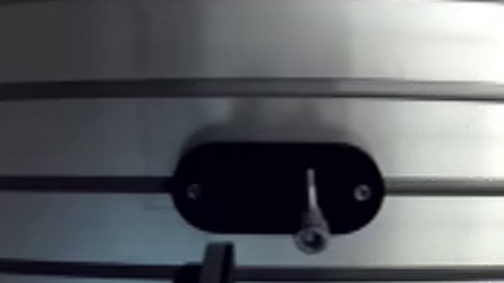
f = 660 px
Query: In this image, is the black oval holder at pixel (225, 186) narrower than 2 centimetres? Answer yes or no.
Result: no
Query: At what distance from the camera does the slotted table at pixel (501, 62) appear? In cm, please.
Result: 30.6 centimetres
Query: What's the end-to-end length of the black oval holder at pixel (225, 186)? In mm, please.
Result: 106 millimetres
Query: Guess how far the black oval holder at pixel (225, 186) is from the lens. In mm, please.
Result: 316 millimetres
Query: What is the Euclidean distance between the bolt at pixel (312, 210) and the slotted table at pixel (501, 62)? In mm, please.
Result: 120 millimetres
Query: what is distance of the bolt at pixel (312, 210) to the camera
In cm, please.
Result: 28.9 centimetres
